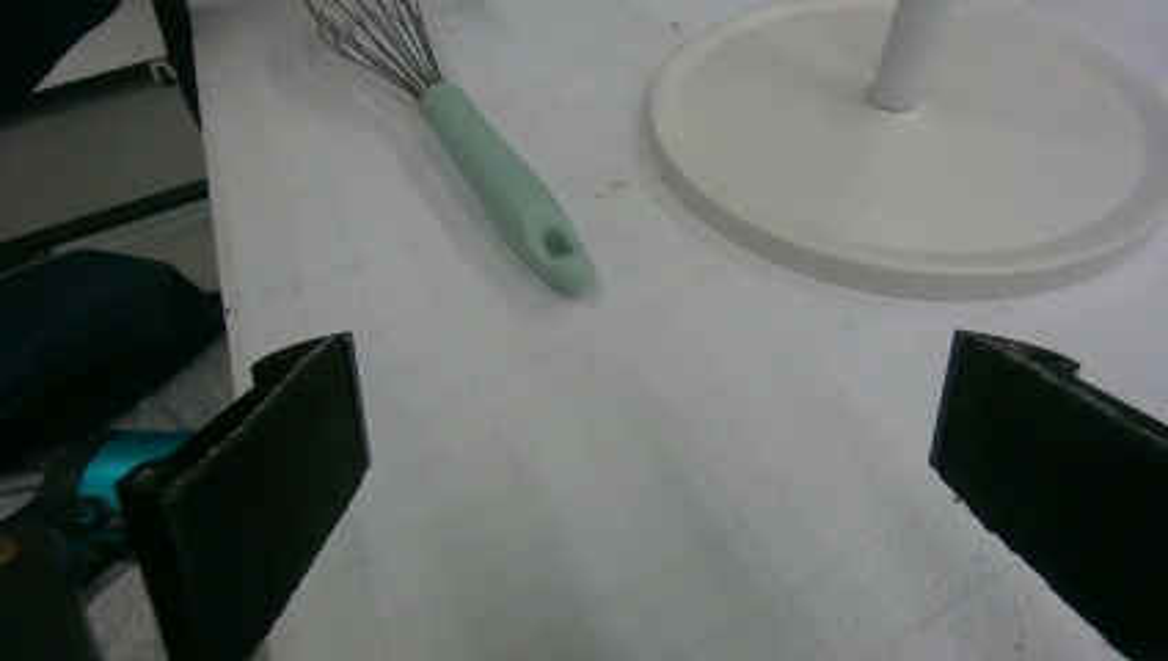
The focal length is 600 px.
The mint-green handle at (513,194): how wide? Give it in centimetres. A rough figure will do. 2 cm.
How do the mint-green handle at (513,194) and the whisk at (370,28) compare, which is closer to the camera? The mint-green handle.
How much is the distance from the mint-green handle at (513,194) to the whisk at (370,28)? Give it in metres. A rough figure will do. 0.23 m.
